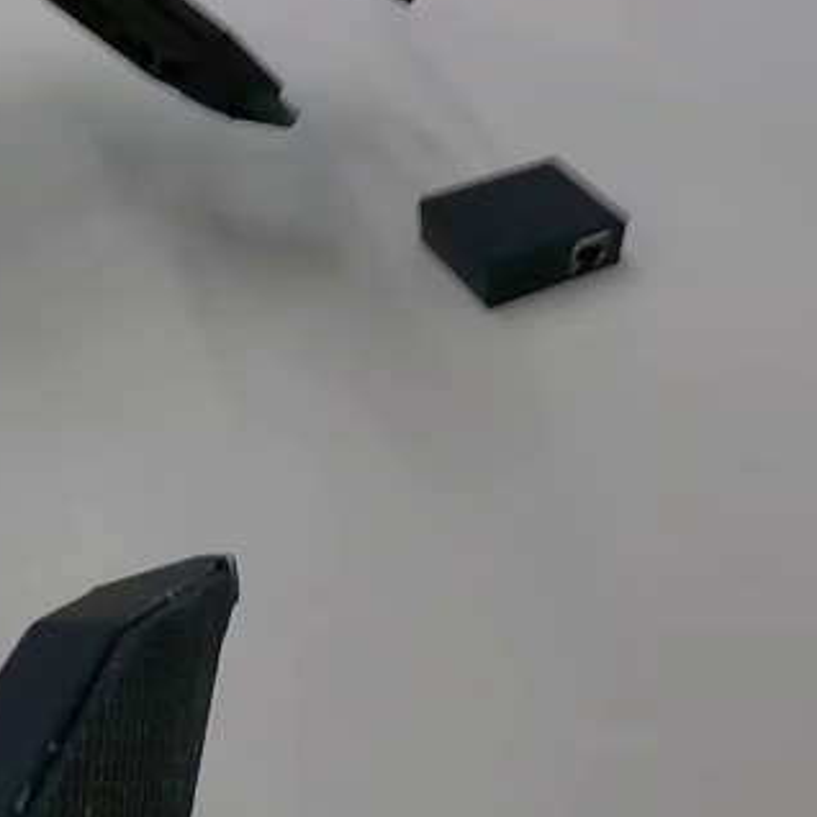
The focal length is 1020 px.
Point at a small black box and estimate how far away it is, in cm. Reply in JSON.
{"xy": [525, 229], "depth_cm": 32.5}
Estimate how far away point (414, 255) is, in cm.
34.3
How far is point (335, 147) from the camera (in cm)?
38.0
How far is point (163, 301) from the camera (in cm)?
32.3
